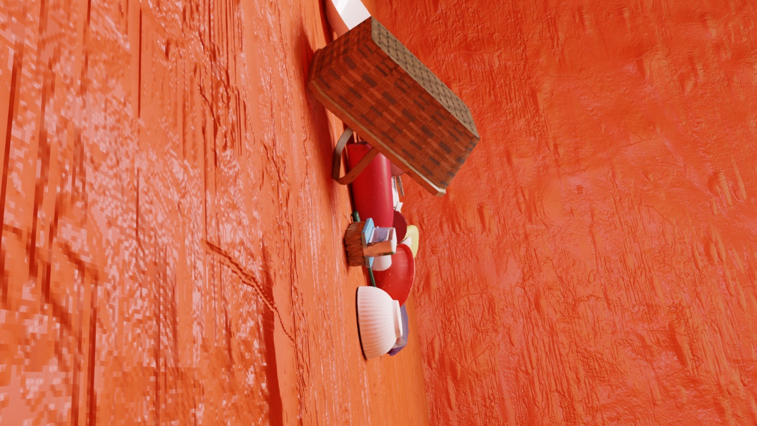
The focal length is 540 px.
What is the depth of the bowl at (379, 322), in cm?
88.2
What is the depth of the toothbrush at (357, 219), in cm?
97.7
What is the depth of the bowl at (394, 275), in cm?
106.2
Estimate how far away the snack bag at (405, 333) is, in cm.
116.4
